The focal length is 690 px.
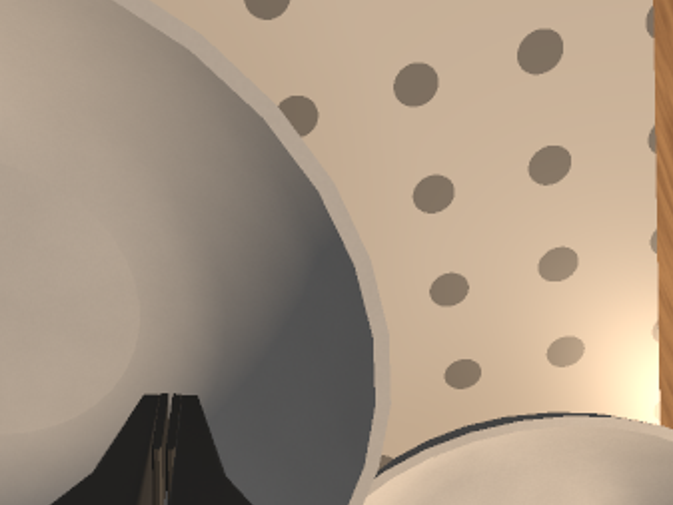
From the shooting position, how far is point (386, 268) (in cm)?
17.6

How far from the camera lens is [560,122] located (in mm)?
165

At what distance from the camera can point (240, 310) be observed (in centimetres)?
16.0

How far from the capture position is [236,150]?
126 mm

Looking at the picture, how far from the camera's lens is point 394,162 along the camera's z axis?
0.536ft

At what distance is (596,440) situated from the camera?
199 mm

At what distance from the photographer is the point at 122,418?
0.180 meters
